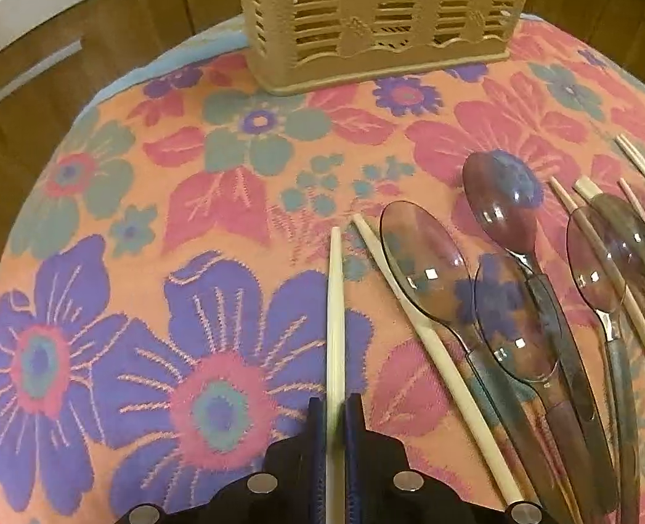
the beige slotted basket at x=385, y=0 depth estimate: 16.5 centimetres
the surface at x=128, y=366 depth value: 13.2 centimetres
the floral cloth at x=213, y=204 observed depth: 16.6 centimetres
proximity winner the surface at x=547, y=120 vs the cream chopstick at x=336, y=326: the cream chopstick at x=336, y=326
the surface at x=97, y=446 depth value: 11.6 centimetres
the floral cloth at x=213, y=204 to the beige slotted basket at x=385, y=0 straight line: 14.0 centimetres
